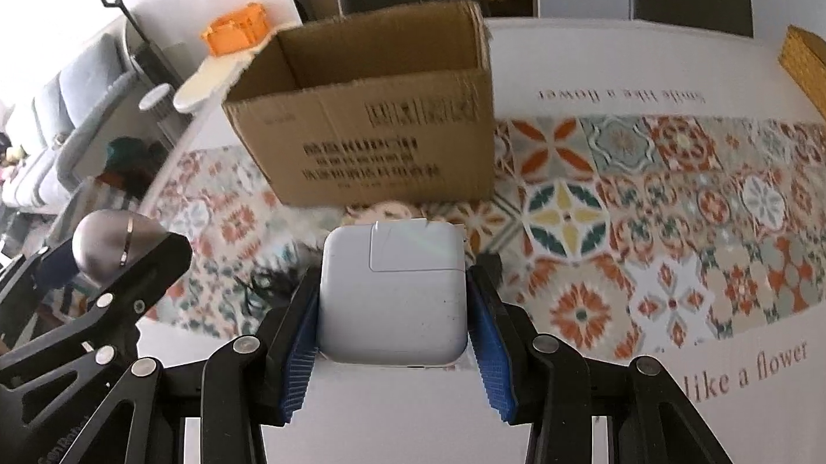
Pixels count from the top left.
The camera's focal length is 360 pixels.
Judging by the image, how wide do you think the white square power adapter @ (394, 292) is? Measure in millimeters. 41 millimeters
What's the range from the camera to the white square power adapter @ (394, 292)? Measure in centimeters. 9.8 centimeters
